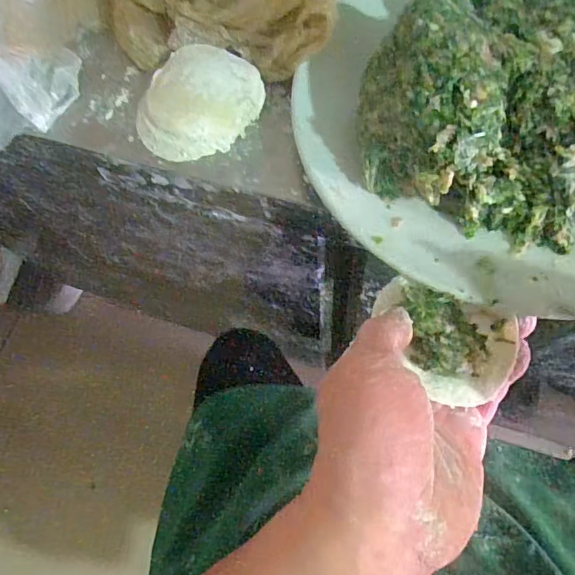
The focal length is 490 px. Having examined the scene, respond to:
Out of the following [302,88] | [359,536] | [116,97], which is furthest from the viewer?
[116,97]

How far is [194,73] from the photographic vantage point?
1.095 feet

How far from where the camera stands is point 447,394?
9.97 inches

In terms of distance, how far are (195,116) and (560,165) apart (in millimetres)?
225

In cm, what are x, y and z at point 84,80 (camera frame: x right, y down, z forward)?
(-15.4, -15.7, 36.9)

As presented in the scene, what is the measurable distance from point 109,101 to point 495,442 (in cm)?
51.1

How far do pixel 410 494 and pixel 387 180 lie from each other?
178mm

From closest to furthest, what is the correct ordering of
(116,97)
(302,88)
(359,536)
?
(359,536) < (302,88) < (116,97)

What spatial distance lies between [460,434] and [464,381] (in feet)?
0.092

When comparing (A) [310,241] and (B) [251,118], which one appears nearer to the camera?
(B) [251,118]

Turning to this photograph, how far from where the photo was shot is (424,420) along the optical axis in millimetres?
205

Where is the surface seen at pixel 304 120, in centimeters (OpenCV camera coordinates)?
(1.1, -10.9, 31.8)

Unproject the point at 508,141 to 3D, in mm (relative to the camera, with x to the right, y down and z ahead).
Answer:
(131, -87, 290)

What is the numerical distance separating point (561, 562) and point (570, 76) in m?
0.390

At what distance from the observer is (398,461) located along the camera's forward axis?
19.8cm

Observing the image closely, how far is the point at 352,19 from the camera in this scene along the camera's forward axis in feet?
1.177

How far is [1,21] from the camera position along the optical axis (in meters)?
0.338

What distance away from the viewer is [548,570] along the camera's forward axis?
408 mm

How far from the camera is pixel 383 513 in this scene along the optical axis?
197 millimetres

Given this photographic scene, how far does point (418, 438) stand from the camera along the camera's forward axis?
202 millimetres

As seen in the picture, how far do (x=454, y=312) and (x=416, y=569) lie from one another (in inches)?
5.19

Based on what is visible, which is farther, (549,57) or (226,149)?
(226,149)

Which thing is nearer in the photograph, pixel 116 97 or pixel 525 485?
pixel 116 97
